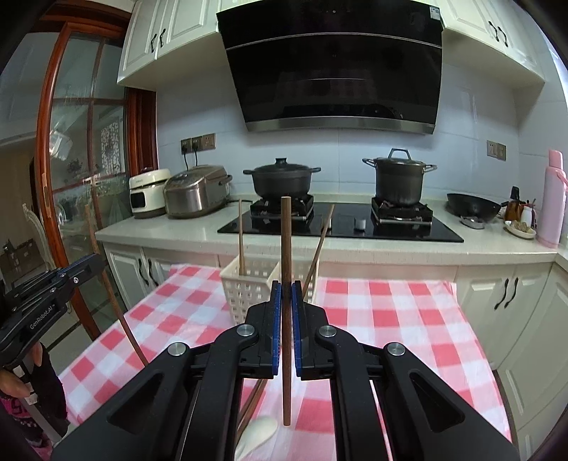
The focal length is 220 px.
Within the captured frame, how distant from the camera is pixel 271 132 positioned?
1.056 meters

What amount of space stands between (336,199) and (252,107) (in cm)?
60.1

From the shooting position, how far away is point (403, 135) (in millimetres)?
900

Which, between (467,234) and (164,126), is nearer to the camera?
(467,234)

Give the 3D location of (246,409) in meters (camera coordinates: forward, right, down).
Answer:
(0.238, -0.056, 0.250)

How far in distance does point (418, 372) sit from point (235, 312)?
0.350 m

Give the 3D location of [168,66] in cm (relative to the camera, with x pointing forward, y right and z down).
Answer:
(79.9, -63.5, -91.3)

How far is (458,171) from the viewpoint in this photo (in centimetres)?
87.0

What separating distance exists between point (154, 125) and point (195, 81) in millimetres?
420

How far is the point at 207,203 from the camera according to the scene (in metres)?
0.924

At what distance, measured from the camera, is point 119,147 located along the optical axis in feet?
3.548

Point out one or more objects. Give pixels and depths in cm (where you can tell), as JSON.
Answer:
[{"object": "white lattice basket", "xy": [249, 287], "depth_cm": 33.3}, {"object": "white spoon", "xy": [259, 432]}, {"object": "matching chopstick", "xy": [286, 240], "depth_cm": 13.5}, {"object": "wok", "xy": [474, 205]}]

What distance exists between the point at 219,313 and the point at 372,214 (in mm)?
657

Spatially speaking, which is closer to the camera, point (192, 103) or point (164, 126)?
point (192, 103)

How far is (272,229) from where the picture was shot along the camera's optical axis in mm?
696

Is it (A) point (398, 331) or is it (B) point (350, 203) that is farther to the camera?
(B) point (350, 203)

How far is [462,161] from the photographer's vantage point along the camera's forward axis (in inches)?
33.21

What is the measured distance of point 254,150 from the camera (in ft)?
3.644
